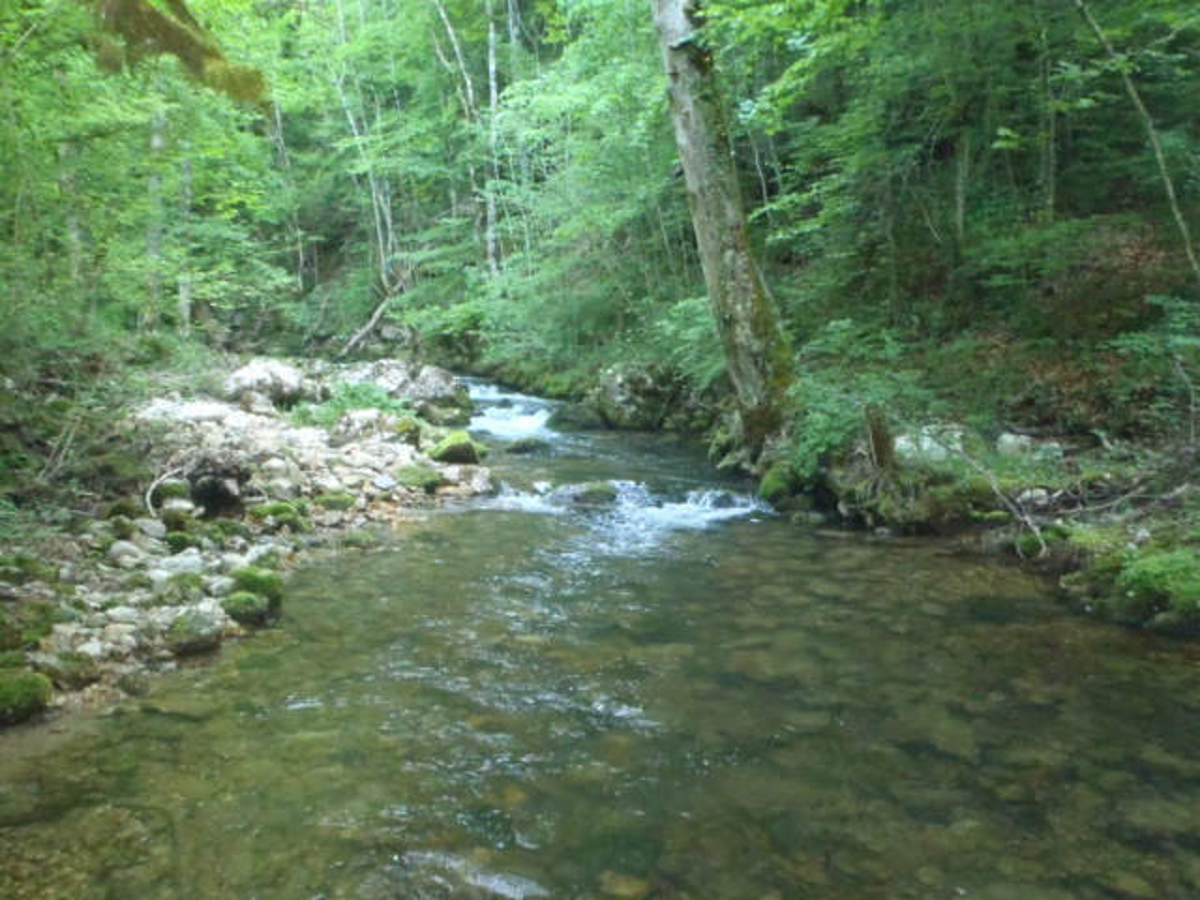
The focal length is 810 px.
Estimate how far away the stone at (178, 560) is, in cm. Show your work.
Opposite edges: (158, 564), (204, 562)
Actual size ≈ 30.1 cm
Size in the image = √((204 − 158)² + (564 − 562)²) = 46 px
Distance from the camera = focal length × actual size / size in the image = 810 × 30.1 / 46 = 530.0 cm
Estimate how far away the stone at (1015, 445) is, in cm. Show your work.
Opposite edges: (995, 443), (1031, 447)
Actual size ≈ 33.4 cm
Size in the image = √((1031 − 995)² + (447 − 443)²) = 36 px
Distance from the camera = focal length × actual size / size in the image = 810 × 33.4 / 36 = 751.5 cm
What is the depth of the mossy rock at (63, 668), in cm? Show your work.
Opposite edges: (35, 666), (95, 661)
Actual size ≈ 28.4 cm
Size in the image = √((95 − 35)² + (666 − 661)²) = 60 px
Distance from the camera = focal length × actual size / size in the image = 810 × 28.4 / 60 = 383.4 cm
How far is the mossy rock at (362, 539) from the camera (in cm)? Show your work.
Opposite edges: (341, 538), (378, 542)
Actual size ≈ 31.3 cm
Size in the image = √((378 − 341)² + (542 − 538)²) = 37 px
Distance from the camera = focal length × actual size / size in the image = 810 × 31.3 / 37 = 685.2 cm
